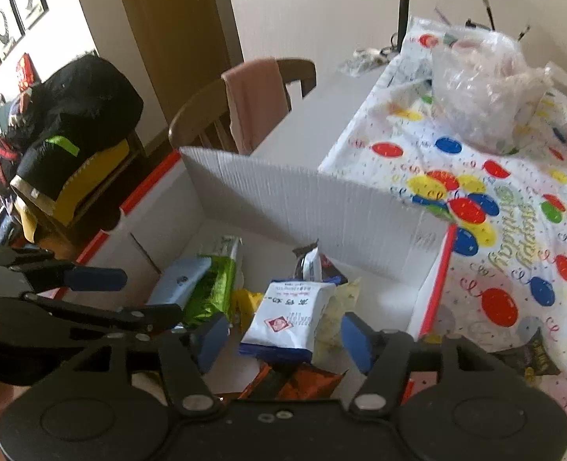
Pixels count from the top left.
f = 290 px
Tell me how far into the scene the spot at (474, 135) sits, measured from the camera. Roughly is fine. Use a full sentence. -> The spot at (474, 135) has a depth from the camera of 38 centimetres.
Tell me how far into the scene the spot at (190, 133) sits, measured from the camera. Roughly is fine. Use a full sentence. -> The spot at (190, 133) has a depth from the camera of 56 centimetres.
Tell me how far into the scene the spot at (341, 441) sits, measured from the camera. Roughly is fine. Use a full sentence. -> The spot at (341, 441) has a depth from the camera of 4 centimetres.
Tell me how far into the scene the spot at (150, 66) sits, measured from the camera. Roughly is fine. Use a full sentence. -> The spot at (150, 66) has a depth from the camera of 161 centimetres.
Tell me how far into the scene the spot at (286, 122) sits, measured from the camera. Roughly is fine. Use a full sentence. -> The spot at (286, 122) has a depth from the camera of 49 centimetres.
Tell me how far into the scene the spot at (394, 233) sits, measured from the camera. Roughly is fine. Use a full sentence. -> The spot at (394, 233) has a depth from the camera of 23 centimetres.
